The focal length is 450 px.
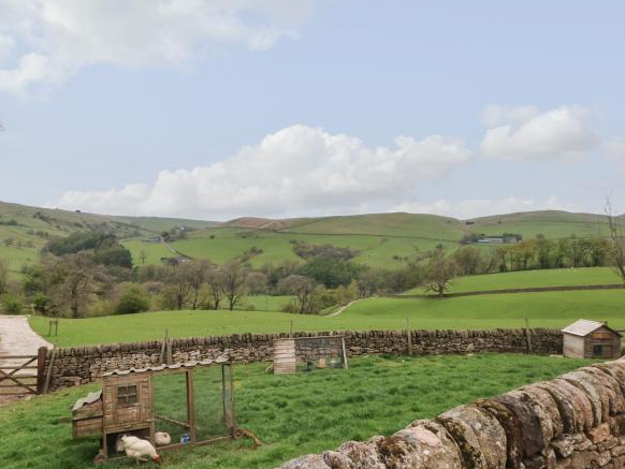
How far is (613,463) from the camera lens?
5211mm

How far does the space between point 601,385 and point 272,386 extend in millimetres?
11567

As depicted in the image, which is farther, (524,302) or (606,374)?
(524,302)

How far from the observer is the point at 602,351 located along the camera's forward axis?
21.0 metres

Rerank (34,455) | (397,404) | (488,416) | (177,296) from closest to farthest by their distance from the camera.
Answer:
(488,416)
(34,455)
(397,404)
(177,296)

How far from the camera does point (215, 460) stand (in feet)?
28.8

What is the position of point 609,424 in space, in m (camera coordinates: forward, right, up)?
(5.20, 3.39, -2.18)

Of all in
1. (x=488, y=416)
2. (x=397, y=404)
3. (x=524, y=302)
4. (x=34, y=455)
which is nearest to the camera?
(x=488, y=416)

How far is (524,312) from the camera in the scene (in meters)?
47.2

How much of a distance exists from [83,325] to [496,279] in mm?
58604

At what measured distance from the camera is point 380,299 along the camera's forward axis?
6631cm

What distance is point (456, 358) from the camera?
20.8 metres

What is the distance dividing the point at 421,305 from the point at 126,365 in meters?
45.5

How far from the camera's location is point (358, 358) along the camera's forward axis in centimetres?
2087

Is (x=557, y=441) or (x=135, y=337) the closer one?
(x=557, y=441)

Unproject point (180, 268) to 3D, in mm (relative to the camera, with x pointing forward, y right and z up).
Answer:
(77638, -23201, -6099)

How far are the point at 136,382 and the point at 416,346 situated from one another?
51.6 ft

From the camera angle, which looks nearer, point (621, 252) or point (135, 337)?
point (135, 337)

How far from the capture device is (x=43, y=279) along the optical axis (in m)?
66.6

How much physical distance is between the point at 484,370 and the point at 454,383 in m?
3.27

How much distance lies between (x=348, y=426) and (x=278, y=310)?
210 feet

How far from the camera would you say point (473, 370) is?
17070 mm

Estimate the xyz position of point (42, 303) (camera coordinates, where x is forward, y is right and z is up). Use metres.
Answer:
(56.20, -34.83, -8.89)
